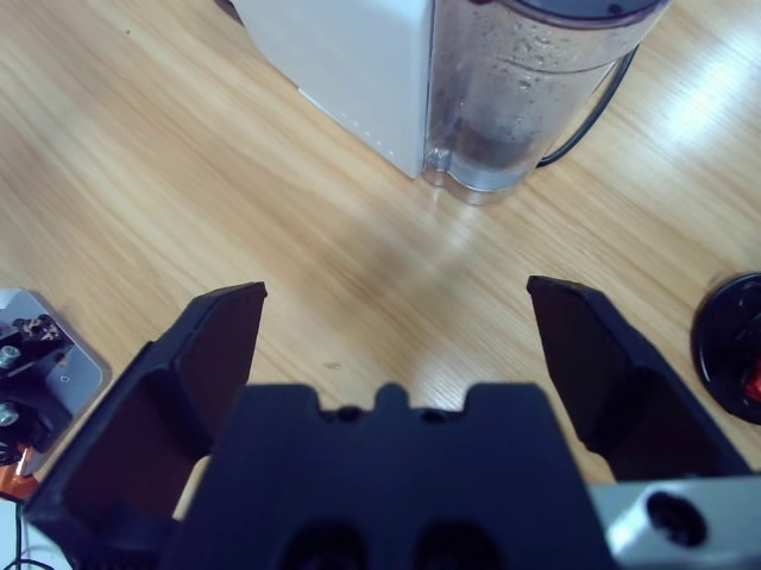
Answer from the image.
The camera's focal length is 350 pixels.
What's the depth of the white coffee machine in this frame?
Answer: 16.4 centimetres
